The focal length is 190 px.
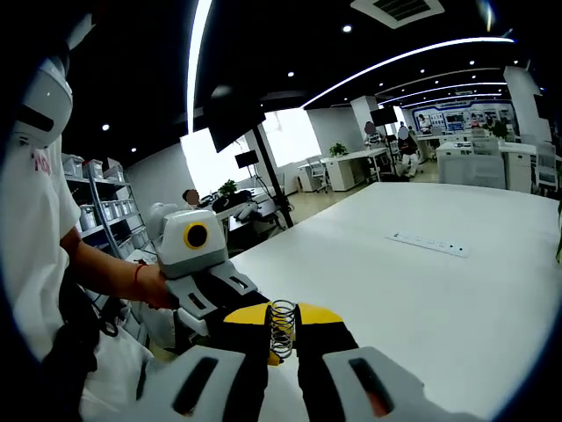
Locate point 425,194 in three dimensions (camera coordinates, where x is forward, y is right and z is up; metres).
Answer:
(0.694, 0.676, 0.112)

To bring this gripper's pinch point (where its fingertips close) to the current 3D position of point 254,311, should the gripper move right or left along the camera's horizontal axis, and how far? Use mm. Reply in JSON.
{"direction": "left", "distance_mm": 20}

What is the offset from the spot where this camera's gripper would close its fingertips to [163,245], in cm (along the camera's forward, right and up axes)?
(2.6, -12.1, 3.5)

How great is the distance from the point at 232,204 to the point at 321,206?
6.412ft

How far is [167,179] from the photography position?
3816 mm

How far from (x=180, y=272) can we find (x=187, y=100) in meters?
3.090

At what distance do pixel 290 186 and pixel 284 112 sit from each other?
2.279 metres

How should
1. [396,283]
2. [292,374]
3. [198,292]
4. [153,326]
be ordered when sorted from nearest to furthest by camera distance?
1. [198,292]
2. [292,374]
3. [396,283]
4. [153,326]

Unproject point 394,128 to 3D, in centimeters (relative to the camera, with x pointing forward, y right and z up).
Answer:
(483.3, 366.7, 296.5)

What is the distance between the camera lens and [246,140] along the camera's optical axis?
4.515 meters

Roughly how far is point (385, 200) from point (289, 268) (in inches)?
23.03

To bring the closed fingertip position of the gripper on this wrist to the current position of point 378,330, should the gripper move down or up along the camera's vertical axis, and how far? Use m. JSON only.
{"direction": "down", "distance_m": 0.143}

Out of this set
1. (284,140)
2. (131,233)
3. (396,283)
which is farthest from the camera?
(284,140)

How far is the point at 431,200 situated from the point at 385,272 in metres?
0.495

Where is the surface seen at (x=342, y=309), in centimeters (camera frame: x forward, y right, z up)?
(34.5, 12.4, -19.4)

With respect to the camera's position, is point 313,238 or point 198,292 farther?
point 313,238

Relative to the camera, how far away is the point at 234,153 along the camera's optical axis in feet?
14.497

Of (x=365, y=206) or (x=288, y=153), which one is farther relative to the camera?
(x=288, y=153)

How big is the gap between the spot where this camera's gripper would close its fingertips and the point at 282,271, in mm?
455

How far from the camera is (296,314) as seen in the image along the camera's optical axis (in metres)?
0.098

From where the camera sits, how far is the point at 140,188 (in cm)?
354.0

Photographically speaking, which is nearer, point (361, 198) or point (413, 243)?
point (413, 243)

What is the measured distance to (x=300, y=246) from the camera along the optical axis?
2.246 ft

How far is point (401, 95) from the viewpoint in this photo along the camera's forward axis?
14.995ft

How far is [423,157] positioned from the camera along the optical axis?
386.3cm

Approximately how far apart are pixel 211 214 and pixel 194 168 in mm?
4590

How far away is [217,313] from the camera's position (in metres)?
0.135
